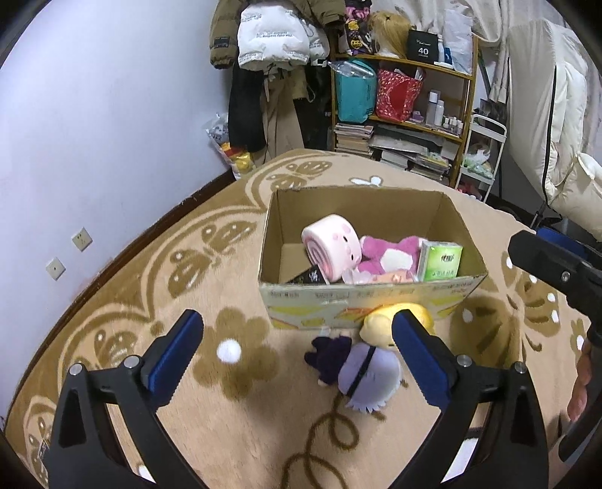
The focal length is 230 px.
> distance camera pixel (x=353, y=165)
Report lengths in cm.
56.4cm
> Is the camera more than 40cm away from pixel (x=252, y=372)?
no
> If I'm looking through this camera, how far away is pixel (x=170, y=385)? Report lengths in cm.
6.6cm
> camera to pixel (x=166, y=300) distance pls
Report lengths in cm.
32.0cm
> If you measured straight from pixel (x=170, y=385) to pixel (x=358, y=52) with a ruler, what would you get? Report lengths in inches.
49.0in
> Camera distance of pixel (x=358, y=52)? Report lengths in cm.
78.2cm
